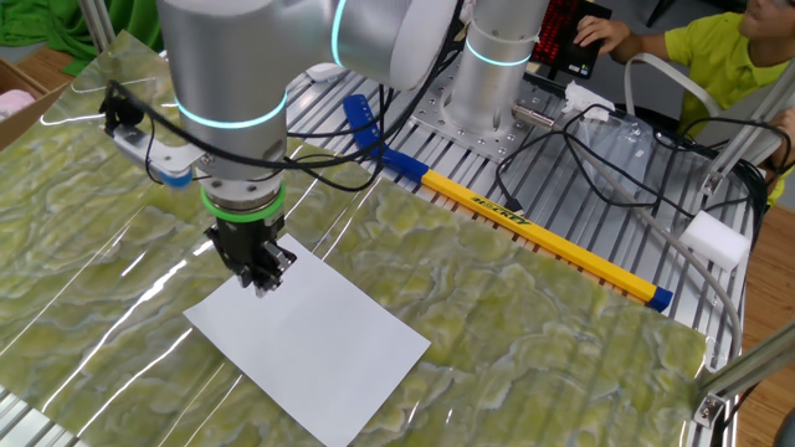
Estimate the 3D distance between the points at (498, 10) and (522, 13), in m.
0.039
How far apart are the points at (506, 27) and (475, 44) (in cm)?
7.4
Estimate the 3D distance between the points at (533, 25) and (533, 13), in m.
0.028
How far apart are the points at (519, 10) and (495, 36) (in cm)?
6.3
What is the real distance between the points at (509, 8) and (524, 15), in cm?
2.9
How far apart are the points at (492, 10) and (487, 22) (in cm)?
2.4
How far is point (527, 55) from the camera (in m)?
1.022
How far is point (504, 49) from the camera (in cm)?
98.9
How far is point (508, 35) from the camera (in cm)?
96.7
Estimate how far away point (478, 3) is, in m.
0.979
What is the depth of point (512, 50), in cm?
99.1
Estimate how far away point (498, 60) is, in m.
1.009
